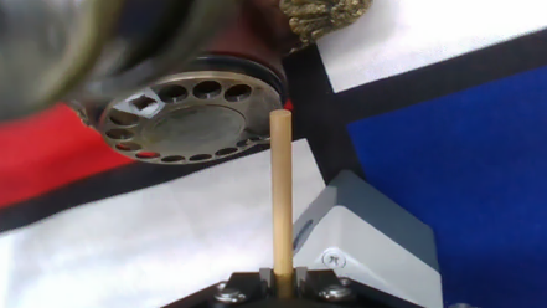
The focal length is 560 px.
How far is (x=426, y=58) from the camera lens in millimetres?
303

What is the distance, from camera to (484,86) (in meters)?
0.304

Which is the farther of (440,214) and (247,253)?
(247,253)

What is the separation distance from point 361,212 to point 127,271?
0.646ft

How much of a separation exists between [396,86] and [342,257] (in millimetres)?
102

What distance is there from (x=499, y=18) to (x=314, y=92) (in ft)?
0.353

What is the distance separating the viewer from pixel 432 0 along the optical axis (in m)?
0.287

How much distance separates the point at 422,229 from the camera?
34.5cm

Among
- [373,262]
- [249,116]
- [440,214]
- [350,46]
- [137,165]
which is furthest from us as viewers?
[137,165]

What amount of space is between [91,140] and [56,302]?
6.06 inches

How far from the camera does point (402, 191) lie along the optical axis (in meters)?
0.346

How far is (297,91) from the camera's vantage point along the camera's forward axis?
328 mm

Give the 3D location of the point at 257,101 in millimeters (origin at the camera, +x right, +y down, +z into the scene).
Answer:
(-7, -23, 245)

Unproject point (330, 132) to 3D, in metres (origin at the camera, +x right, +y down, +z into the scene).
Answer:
(0.034, -0.013, 0.336)

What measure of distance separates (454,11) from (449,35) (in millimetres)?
13

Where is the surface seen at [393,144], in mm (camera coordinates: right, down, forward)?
(72, -6, 332)

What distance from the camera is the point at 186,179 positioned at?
1.226ft

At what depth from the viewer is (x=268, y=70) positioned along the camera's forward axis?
9.43 inches

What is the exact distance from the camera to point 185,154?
0.279m

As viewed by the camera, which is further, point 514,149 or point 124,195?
point 124,195

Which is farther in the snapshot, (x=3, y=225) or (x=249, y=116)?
(x=3, y=225)

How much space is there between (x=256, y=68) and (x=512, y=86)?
15.3cm

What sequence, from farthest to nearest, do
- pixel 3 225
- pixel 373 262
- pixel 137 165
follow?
pixel 3 225
pixel 137 165
pixel 373 262
